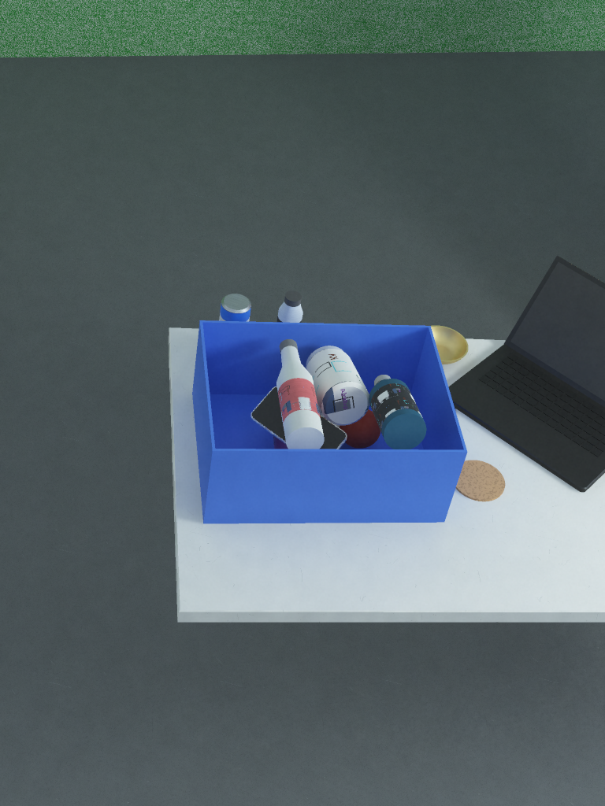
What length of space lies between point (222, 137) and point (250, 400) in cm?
214.7

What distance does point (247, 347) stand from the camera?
2158 mm

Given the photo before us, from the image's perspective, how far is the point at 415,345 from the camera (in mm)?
2203

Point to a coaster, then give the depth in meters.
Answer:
[480,481], 2.160 meters

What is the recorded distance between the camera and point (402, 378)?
2.257 metres

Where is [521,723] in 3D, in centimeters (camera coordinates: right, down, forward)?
(46.8, 68.7, 269.8)

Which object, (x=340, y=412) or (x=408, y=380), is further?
(x=408, y=380)

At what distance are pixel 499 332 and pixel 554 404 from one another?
4.420 ft

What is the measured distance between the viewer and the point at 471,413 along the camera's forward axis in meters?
2.268

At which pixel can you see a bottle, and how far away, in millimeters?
(396,413), 1961 millimeters

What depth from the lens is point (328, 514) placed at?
80.14 inches

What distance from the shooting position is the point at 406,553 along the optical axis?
2.027 m

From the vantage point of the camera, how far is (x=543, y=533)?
6.886 feet

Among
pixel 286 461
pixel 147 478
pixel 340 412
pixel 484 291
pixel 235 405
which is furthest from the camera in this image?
pixel 484 291

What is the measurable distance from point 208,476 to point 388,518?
31.7 cm

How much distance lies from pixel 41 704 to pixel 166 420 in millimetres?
871

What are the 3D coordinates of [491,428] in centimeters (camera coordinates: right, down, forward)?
(33.7, 4.6, 225.0)

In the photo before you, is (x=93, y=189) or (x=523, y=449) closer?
(x=523, y=449)

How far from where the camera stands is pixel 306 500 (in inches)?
78.91
